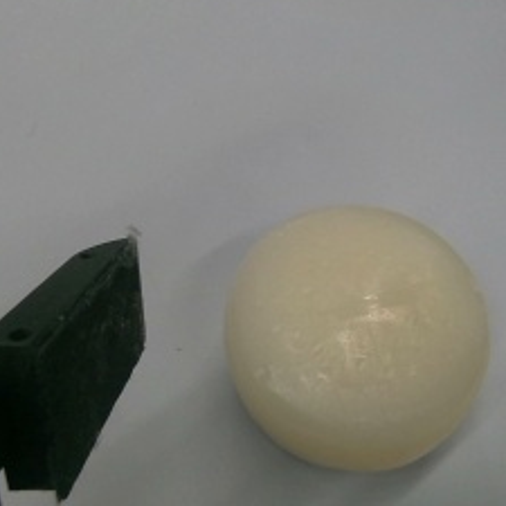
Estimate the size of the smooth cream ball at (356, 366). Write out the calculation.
True span ~ 6.4 cm
Endpoints: (356, 208), (356, 468)
Span in pixels = 468 - 208 = 260 px
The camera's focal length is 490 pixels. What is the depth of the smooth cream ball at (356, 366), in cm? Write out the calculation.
Depth = focal length * true span / span in pixels = 490 * 6.4 / 260 = 12.1 cm
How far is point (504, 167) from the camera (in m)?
0.187
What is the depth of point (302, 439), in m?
0.106
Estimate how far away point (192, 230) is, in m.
0.170
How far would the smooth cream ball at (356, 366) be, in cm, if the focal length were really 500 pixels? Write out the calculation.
Depth = focal length * true span / span in pixels = 500 * 6.4 / 260 = 12.3 cm
